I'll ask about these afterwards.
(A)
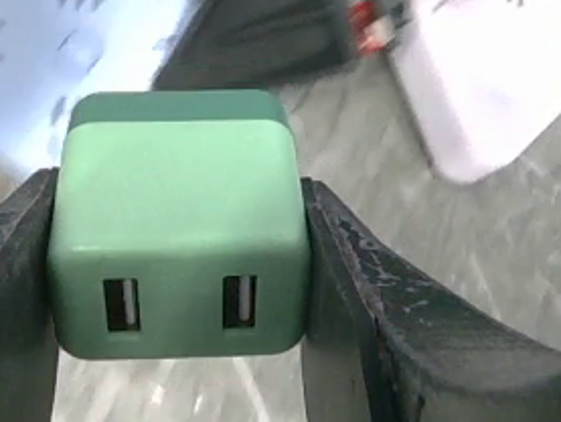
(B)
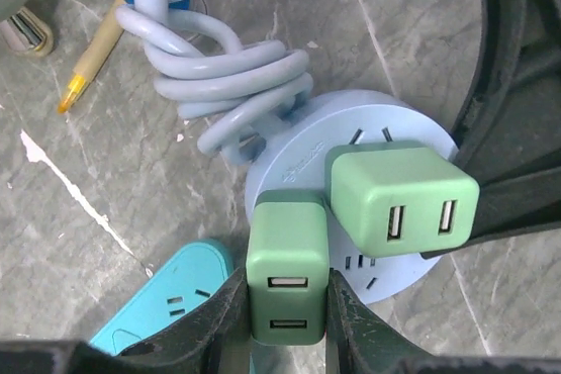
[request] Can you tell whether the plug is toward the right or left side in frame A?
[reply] Left
